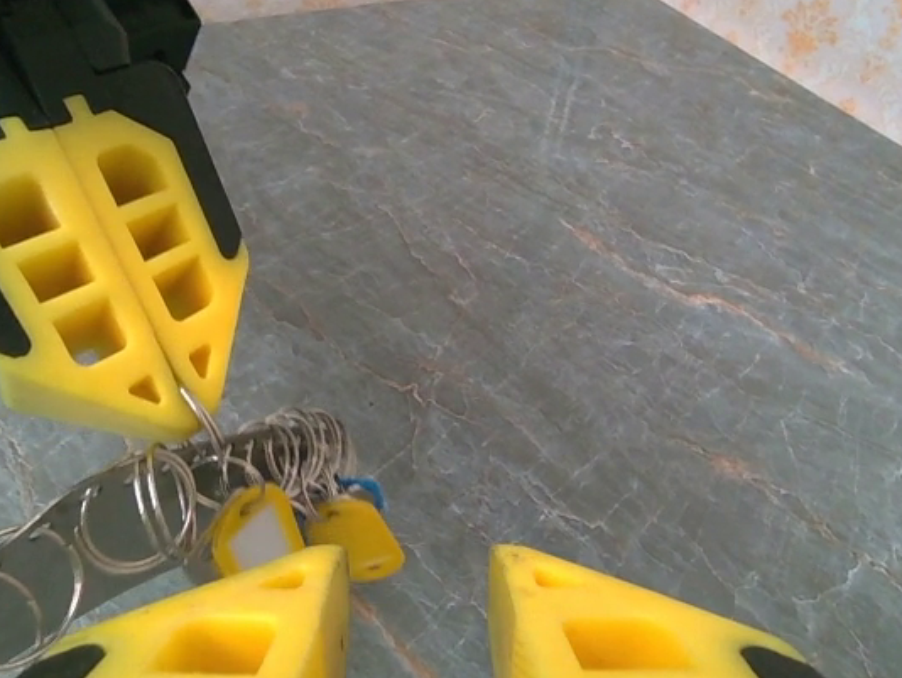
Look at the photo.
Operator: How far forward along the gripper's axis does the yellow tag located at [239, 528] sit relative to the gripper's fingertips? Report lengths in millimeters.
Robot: 42 millimeters
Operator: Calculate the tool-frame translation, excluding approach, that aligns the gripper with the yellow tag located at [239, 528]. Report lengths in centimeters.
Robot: left 4.0 centimeters / down 3.0 centimeters
